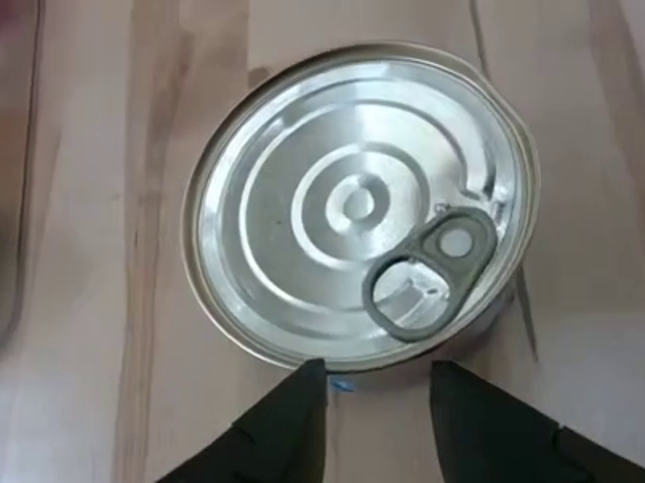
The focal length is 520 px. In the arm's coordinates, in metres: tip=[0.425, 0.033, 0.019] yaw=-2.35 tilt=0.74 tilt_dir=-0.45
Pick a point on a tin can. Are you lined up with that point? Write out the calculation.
Tin can: at (359, 221)
Going straight down, the gripper lands at: (404, 398)
Gap right in the picture: about -0.003 m
Gap up in the picture: about 0.037 m
Picture right, in the arm's axes = (cos(yaw), sin(yaw)) = (cos(-2.35), sin(-2.35)) = (-0.703, -0.711)
Picture up, in the arm's axes = (-sin(yaw), cos(yaw)) = (0.711, -0.703)
Move = gap right * picture right + gap up * picture up = -0.003 * (-0.703, -0.711) + 0.037 * (0.711, -0.703) = (0.028, -0.024) m
Goal = tip + move = (0.425, 0.033) + (0.028, -0.024) = (0.453, 0.009) m
Distance to move = sqrt(0.028^2 + (-0.024)^2) = 0.037 m
Lined up (within 0.02 m)? 0.037 >= 0.02, so no
